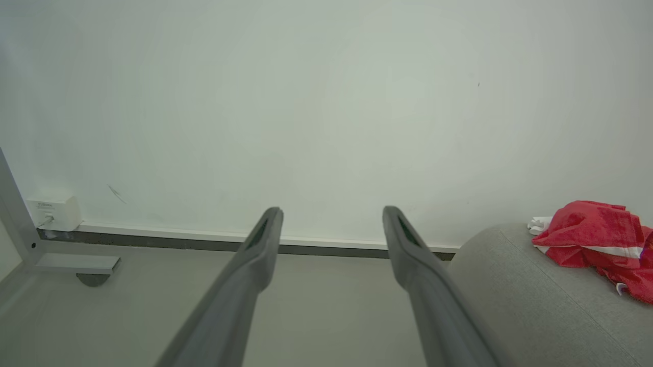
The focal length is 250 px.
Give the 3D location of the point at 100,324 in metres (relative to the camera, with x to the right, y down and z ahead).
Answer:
(-0.501, 0.290, 0.520)

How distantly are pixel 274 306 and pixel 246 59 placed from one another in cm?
60.5

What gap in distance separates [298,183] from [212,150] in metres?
0.235

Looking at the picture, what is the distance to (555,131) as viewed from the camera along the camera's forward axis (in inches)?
28.72

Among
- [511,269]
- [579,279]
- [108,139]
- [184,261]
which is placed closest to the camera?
[579,279]

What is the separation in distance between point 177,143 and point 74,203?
1.085 ft

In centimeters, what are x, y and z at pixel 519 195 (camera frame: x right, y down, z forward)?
(66.1, 0.5, 83.9)

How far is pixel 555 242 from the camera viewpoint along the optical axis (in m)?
0.439

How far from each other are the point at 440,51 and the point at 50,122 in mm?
913

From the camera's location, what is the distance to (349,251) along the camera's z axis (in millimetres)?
855

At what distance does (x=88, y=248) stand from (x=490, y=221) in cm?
127.3

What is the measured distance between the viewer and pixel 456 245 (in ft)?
3.021

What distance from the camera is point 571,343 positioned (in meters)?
0.365

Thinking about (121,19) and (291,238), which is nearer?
(121,19)

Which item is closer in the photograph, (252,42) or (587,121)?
(252,42)

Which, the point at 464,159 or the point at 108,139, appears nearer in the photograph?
the point at 108,139

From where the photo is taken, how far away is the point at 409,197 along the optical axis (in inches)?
30.57

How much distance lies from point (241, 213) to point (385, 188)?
1.423ft

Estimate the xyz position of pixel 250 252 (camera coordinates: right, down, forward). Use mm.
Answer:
(-25, 19, 82)

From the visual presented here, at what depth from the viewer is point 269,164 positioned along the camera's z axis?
65.7 cm

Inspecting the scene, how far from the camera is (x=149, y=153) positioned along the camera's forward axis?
23.59 inches

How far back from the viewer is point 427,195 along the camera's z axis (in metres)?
0.784

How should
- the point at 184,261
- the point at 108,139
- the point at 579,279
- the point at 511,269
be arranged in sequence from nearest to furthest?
the point at 579,279, the point at 511,269, the point at 108,139, the point at 184,261
